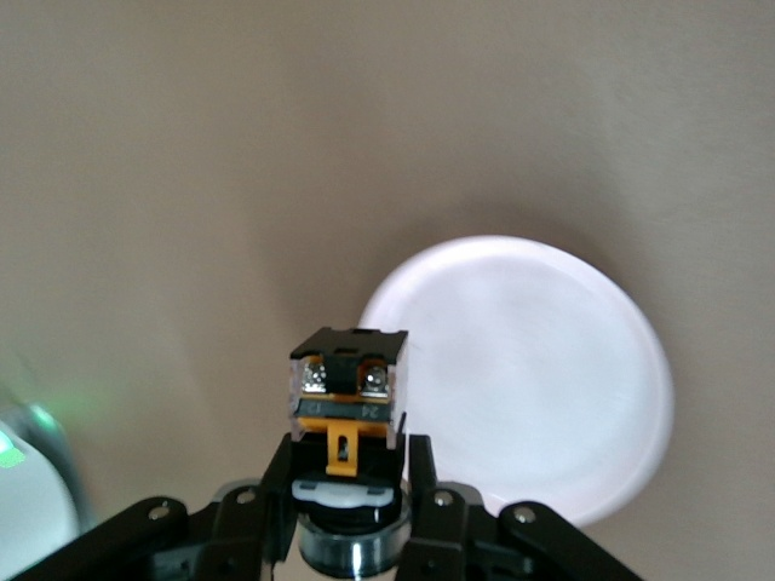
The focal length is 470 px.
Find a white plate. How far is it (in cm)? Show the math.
Position in the image: (541, 387)
Opposite edges: (442, 244), (614, 509)
Span in pixels = √((614 − 442)² + (509 − 244)²) = 316 px
True span ≈ 18.4 cm
Depth = focal length × true span ÷ span in pixels = 470 × 18.4 ÷ 316 = 27.4 cm
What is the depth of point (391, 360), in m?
0.129
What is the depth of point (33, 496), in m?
0.483
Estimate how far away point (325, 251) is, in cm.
32.7
